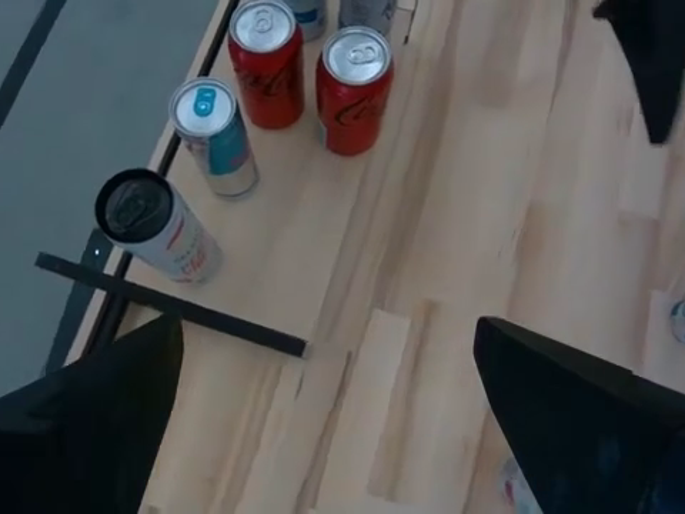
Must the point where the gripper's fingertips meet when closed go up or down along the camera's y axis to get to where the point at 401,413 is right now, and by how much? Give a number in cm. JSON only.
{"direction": "down", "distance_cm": 13.6}

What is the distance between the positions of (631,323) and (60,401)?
55.7 centimetres

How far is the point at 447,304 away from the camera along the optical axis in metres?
0.497

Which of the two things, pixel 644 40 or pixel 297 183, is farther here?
pixel 297 183

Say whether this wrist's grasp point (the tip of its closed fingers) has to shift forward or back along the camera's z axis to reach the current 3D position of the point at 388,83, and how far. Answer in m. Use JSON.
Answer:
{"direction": "forward", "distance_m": 0.282}

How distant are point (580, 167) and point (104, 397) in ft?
1.899

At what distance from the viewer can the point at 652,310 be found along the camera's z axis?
1.662ft

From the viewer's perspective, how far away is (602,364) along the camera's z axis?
0.280 feet

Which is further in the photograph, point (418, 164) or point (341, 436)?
point (418, 164)

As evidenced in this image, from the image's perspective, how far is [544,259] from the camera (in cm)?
51.5

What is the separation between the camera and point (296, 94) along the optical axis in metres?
0.446

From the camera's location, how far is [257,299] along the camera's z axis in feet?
1.456

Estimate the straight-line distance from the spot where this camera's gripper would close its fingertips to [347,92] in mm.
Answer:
310

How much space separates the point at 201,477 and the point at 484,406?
29.0 cm

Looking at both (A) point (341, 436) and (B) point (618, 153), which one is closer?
(A) point (341, 436)

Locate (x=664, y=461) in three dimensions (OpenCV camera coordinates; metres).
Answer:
(0.042, 0.027, 0.064)

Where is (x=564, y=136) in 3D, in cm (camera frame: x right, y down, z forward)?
(25.3, -13.8, 55.4)

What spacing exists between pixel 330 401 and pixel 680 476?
42.4 centimetres

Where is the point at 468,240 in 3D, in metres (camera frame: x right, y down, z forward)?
(0.135, -0.018, 0.516)

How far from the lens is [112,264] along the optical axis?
471 mm

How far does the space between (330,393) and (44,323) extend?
116.8 cm

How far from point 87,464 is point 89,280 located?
29.2cm

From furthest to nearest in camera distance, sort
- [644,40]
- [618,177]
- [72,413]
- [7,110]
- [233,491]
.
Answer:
1. [7,110]
2. [618,177]
3. [233,491]
4. [644,40]
5. [72,413]

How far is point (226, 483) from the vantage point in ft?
1.446

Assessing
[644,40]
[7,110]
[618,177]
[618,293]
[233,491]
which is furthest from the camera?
[7,110]

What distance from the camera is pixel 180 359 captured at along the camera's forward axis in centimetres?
10.0

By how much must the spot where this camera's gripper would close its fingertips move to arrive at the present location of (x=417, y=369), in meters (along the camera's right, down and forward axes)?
(0.075, 0.094, 0.369)
